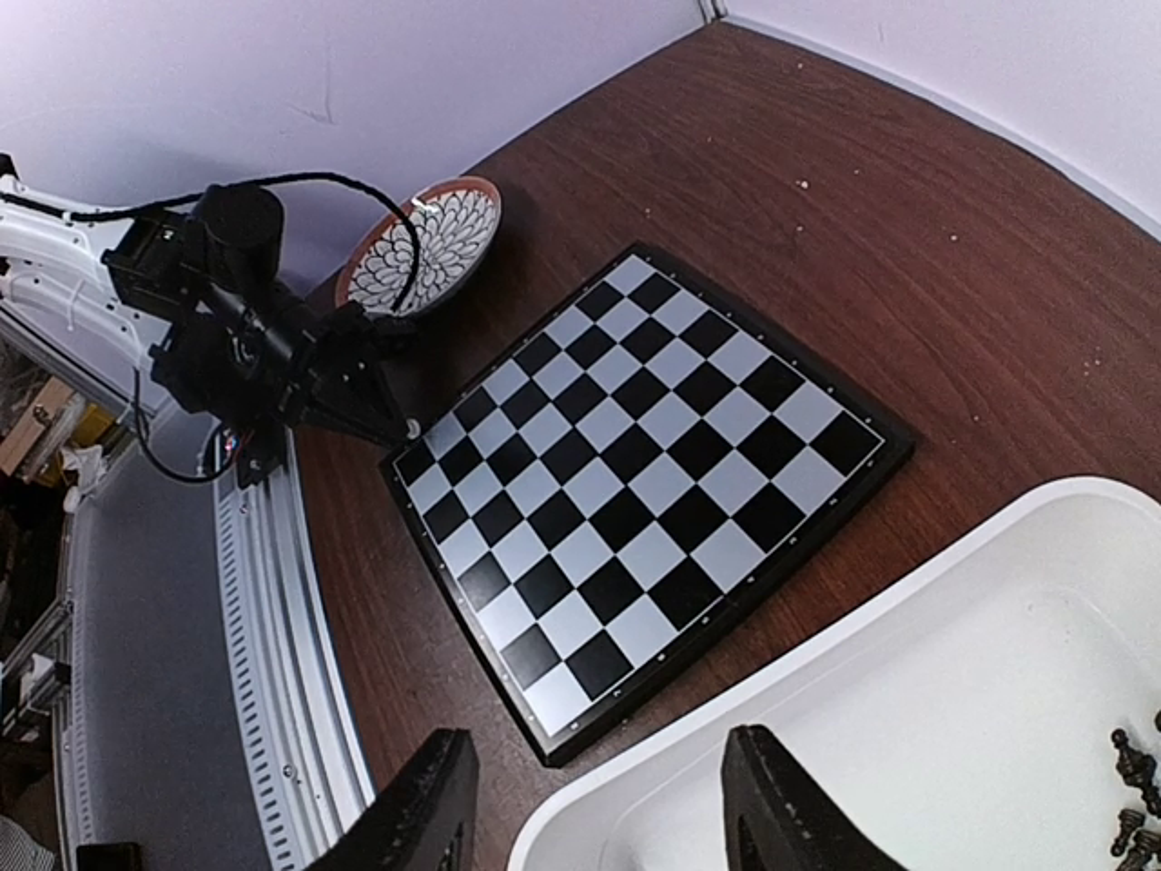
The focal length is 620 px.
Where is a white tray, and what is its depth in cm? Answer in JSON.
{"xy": [953, 712], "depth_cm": 25.4}
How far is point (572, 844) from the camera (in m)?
0.255
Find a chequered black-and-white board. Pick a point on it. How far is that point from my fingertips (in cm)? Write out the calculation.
Where the fingertips would meet: at (600, 760), depth ≈ 9.2 cm
Chequered black-and-white board: at (655, 458), depth ≈ 38.3 cm
Ahead = object depth - fingertip depth = 38.3 - 9.2 = 29.1 cm
Right of the fingertips ≈ 3.9 cm
Down from the fingertips ≈ -3.8 cm
Distance = √(ahead² + right² + down²) = √(29.1² + 3.9² + (-3.8)²) = 29.6 cm
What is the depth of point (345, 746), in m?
0.383
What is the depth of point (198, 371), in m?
0.512
